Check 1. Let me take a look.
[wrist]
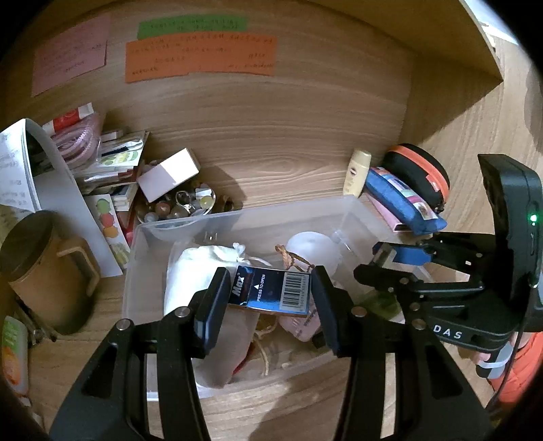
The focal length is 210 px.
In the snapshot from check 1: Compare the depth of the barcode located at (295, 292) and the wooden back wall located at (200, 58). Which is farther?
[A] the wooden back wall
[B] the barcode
A
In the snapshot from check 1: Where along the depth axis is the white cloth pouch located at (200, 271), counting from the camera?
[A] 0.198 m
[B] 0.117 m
B
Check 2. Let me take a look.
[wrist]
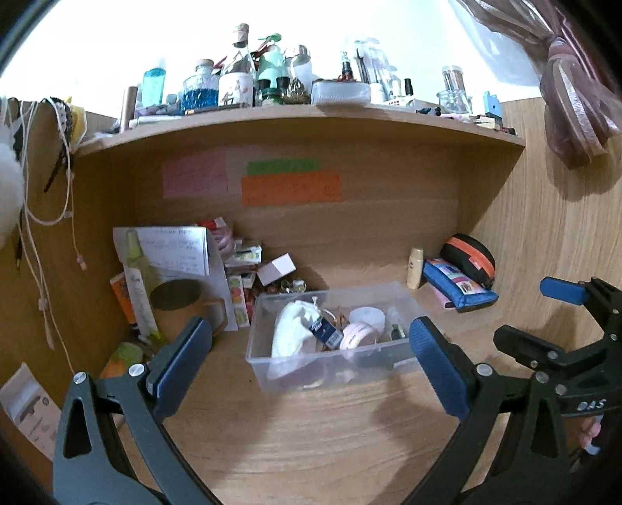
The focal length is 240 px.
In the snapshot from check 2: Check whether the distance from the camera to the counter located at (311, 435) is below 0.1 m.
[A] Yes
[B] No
B
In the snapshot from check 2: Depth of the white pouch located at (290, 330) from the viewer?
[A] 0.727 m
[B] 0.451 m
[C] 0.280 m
C
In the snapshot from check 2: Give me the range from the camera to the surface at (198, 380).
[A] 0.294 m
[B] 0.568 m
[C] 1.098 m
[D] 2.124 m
A
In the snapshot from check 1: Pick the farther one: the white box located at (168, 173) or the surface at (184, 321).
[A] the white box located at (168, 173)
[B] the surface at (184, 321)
A
